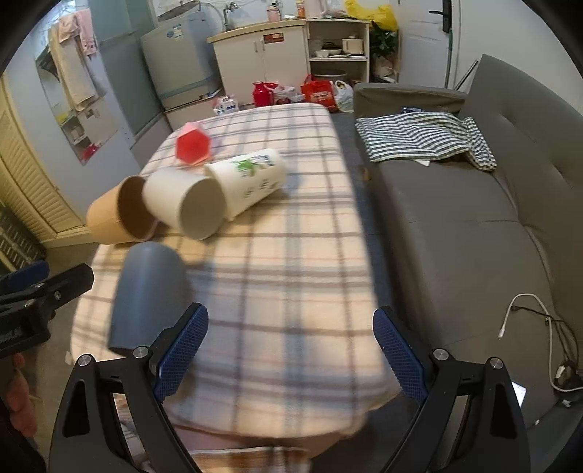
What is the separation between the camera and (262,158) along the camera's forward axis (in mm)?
237

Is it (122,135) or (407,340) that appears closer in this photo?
(407,340)

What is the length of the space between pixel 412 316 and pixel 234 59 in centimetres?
192.8

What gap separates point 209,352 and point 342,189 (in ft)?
0.77

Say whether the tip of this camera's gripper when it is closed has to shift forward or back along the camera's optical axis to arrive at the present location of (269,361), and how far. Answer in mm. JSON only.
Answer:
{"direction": "forward", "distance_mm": 37}

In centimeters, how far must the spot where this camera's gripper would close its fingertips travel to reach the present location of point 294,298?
6.9

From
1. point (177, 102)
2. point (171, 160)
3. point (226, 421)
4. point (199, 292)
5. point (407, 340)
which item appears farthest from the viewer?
point (177, 102)

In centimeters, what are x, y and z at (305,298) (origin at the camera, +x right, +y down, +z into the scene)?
(1.2, 4.8, 19.6)

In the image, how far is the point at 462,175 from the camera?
0.55 metres

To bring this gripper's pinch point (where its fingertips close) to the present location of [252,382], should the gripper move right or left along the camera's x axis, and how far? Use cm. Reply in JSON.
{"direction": "left", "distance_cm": 3.3}

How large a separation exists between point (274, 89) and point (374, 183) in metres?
1.11

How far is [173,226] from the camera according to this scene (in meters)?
0.22

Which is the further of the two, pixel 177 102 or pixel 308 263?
pixel 177 102

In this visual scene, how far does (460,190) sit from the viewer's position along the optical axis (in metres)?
0.52

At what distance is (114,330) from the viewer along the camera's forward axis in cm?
12.2

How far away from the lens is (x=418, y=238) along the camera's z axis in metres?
0.46

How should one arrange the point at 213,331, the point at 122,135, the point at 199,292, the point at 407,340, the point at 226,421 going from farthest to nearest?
1. the point at 122,135
2. the point at 199,292
3. the point at 213,331
4. the point at 226,421
5. the point at 407,340

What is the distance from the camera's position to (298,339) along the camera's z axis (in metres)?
0.17

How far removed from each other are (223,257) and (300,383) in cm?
14.8

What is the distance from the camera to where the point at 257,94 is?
1267 millimetres

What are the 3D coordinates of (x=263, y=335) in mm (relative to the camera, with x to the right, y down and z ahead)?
(-24, 78, 180)

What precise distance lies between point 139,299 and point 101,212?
0.16 meters

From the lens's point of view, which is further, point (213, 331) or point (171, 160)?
point (171, 160)

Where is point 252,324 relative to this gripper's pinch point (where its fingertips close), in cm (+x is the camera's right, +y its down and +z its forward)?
(-3.6, 3.4, 5.8)

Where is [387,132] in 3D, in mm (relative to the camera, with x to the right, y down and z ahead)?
(342, -397, 677)

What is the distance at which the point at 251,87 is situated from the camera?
1.47m

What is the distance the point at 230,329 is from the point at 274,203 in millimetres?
155
